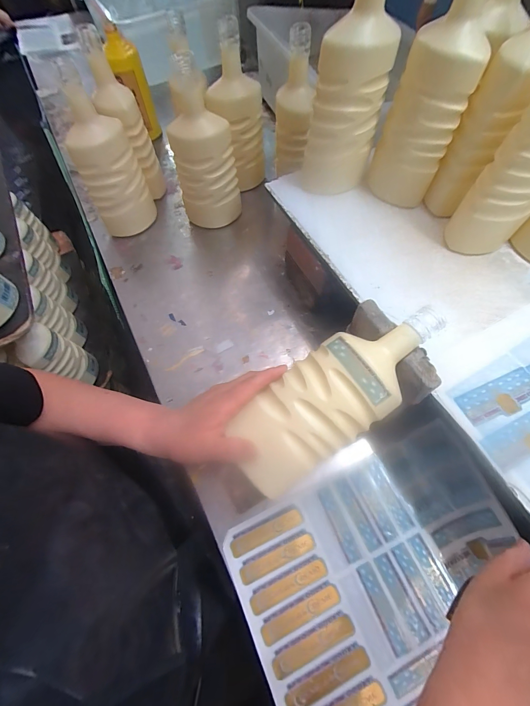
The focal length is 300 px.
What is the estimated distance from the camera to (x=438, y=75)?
323mm

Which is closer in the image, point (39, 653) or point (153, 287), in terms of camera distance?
point (39, 653)

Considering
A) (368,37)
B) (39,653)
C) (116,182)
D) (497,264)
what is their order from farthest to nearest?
(116,182) > (497,264) > (368,37) > (39,653)

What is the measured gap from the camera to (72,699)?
172 millimetres

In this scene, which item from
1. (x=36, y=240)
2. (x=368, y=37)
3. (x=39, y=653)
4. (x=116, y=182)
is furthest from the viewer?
(x=36, y=240)

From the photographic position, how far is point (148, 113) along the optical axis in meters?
0.65

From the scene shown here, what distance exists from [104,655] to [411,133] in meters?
0.59

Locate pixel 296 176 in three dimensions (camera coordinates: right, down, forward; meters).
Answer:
(0.049, -0.279, 0.473)

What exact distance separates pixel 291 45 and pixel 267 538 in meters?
0.68

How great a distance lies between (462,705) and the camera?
197 millimetres

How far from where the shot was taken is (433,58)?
12.41 inches

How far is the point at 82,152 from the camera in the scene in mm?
445

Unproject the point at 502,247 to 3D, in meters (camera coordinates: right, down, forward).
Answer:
(0.330, -0.147, 0.416)

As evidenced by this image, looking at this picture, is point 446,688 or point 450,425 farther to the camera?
point 450,425

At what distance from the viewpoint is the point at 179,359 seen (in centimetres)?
47.4

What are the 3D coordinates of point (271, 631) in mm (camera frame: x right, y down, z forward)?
(8, 306, 328)

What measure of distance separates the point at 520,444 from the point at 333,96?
1.440ft

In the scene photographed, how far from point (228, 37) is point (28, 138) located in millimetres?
956

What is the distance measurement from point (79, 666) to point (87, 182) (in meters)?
0.57

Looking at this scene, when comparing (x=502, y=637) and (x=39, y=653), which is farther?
(x=502, y=637)

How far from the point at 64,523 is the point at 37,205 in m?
1.22

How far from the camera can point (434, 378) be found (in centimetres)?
29.7

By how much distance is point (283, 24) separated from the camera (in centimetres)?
62.7
